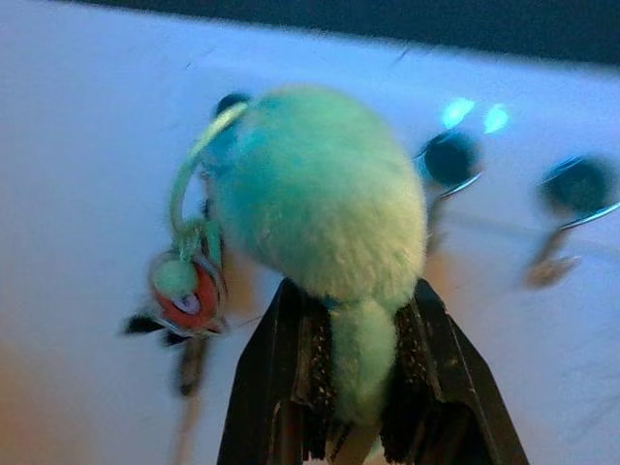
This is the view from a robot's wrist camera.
From the camera, the spot at pixel 519,237 is more distant than the fluffy green pom-pom at 319,193 by 4.7 cm.
From the camera, the spot at pixel 583,259 is more distant than the spot at pixel 462,360 by 4.5 cm.
From the camera, the spot at pixel 573,284 is more distant than the spot at pixel 383,252 by 4.3 cm.
From the camera, the spot at pixel 591,227 is more distant than the spot at pixel 333,118 by 3.4 cm.
Measured point to point, the fluffy green pom-pom at 319,193 and the spot at pixel 583,259 are 9.2 cm apart.
